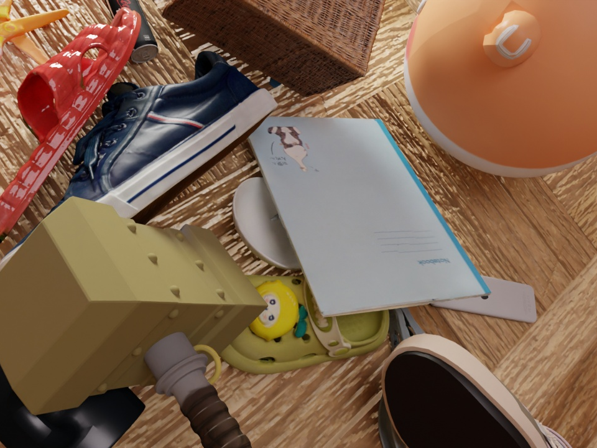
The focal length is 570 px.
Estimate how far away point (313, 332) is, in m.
0.479
